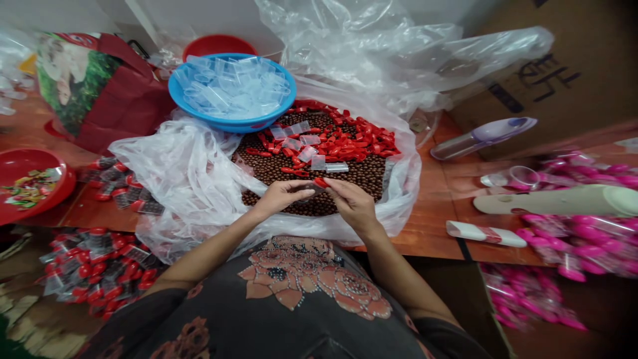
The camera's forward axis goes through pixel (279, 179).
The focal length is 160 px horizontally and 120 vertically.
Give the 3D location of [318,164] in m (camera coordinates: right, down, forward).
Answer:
(0.107, -0.054, 0.426)

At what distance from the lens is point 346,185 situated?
28.1cm

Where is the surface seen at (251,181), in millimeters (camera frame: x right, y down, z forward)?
(-68, 7, 391)

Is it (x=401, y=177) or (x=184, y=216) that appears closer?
(x=184, y=216)

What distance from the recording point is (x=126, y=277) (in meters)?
0.430

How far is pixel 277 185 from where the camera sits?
29.1 cm

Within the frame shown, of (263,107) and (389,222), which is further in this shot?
(263,107)

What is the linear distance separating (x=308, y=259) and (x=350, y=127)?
476mm

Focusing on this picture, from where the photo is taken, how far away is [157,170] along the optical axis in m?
0.338

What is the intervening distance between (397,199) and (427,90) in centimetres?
43.8

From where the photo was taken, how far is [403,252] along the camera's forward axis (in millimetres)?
384

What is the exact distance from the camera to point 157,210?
15.93 inches

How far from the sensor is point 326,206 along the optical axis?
390mm

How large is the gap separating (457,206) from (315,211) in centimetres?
41.1

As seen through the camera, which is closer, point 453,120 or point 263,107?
point 263,107

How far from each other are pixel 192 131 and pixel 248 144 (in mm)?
152

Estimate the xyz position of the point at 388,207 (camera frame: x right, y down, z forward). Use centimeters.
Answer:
(25.1, 8.5, 36.0)

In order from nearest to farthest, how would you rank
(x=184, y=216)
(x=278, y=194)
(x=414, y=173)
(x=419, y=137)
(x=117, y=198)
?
(x=278, y=194)
(x=184, y=216)
(x=414, y=173)
(x=117, y=198)
(x=419, y=137)

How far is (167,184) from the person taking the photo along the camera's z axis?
35.1 centimetres

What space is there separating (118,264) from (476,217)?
1000 millimetres

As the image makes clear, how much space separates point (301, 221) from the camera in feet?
1.164

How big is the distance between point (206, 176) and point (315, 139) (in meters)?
0.313

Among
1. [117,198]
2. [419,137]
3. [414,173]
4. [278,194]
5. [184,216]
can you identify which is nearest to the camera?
[278,194]
